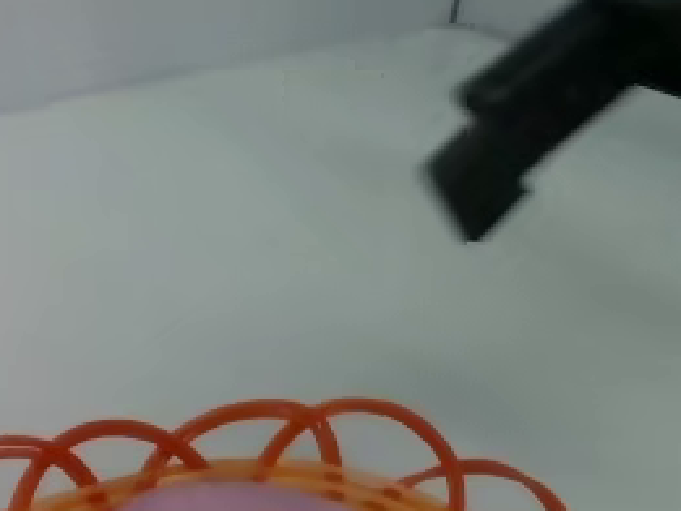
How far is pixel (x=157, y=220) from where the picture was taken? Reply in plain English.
Pixel (x=157, y=220) is at a depth of 0.556 m.

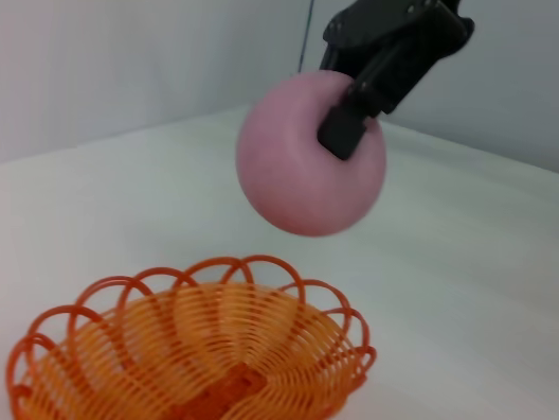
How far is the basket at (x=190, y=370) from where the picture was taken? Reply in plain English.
The basket at (x=190, y=370) is at a depth of 0.295 m.

